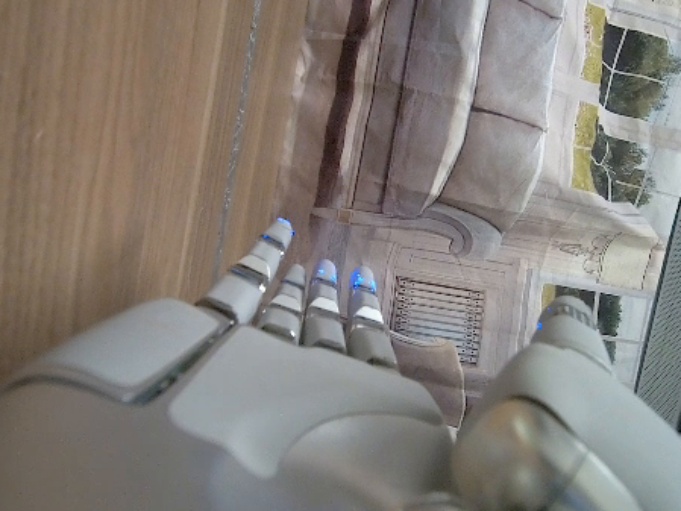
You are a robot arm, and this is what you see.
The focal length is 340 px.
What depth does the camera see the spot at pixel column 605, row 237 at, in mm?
641 mm.
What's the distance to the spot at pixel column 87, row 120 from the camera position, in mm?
159 mm.
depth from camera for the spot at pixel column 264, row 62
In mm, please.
412 mm.
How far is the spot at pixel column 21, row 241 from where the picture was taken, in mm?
137 mm.
